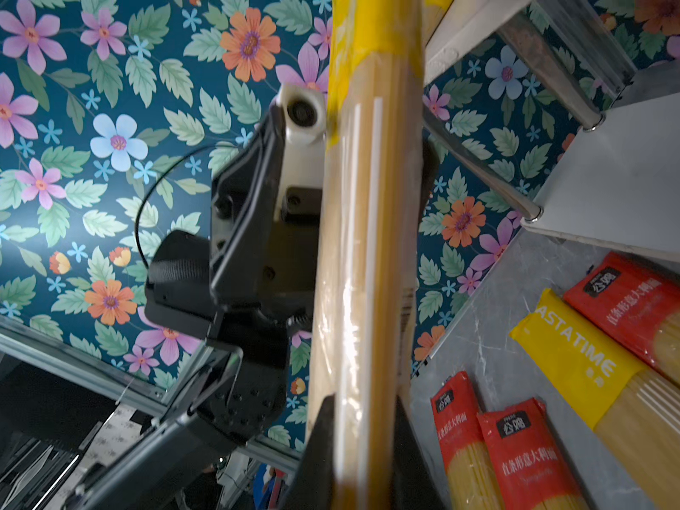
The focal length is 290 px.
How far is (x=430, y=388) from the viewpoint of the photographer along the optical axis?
535mm

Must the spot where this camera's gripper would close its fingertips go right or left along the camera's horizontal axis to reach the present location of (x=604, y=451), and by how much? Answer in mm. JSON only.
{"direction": "right", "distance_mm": 264}

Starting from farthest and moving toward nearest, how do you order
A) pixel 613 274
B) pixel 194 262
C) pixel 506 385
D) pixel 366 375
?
pixel 506 385 > pixel 613 274 > pixel 194 262 > pixel 366 375

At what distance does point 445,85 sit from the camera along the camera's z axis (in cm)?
51.8

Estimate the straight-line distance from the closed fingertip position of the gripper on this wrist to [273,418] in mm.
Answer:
177

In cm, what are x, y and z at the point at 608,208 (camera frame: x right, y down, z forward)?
(33.0, -5.4, 32.6)

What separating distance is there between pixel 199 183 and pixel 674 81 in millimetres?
797

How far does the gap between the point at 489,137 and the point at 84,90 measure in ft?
2.354

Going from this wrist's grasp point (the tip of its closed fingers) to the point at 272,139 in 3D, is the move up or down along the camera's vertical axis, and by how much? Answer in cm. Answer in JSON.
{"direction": "up", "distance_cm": 9.0}

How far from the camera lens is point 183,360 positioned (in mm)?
620

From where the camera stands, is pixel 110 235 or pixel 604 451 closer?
pixel 604 451

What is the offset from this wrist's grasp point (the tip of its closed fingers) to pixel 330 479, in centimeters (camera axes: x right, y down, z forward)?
(-0.8, -0.4, -3.5)

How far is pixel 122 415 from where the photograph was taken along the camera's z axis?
2.296ft

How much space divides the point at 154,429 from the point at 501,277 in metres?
0.534

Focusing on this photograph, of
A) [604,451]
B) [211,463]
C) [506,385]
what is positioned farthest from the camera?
[506,385]

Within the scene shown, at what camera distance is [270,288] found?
154 mm

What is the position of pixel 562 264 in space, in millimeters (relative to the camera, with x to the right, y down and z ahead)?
(343, 14, 418)

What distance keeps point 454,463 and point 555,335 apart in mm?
210

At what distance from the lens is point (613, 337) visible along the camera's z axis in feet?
0.990

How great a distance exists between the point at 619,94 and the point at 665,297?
47.9cm

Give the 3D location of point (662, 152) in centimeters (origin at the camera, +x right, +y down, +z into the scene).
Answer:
(37.3, -11.1, 30.0)

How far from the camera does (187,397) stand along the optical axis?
25.8 centimetres

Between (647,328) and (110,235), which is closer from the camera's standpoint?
(647,328)

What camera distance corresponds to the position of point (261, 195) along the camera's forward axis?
0.384ft

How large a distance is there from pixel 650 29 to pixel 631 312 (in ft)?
1.552

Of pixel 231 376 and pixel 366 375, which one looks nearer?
pixel 366 375

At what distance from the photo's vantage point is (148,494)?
0.253 meters
